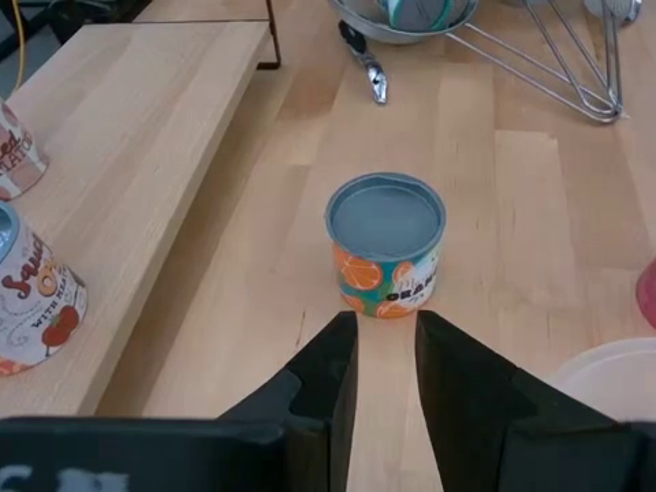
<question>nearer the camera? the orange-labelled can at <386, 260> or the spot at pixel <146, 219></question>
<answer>the orange-labelled can at <386, 260></answer>
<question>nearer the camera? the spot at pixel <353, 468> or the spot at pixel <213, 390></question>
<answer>the spot at pixel <353, 468></answer>
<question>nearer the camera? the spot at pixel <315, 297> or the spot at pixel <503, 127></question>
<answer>the spot at pixel <315, 297></answer>
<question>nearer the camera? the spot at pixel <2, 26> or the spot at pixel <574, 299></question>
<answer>the spot at pixel <574, 299></answer>
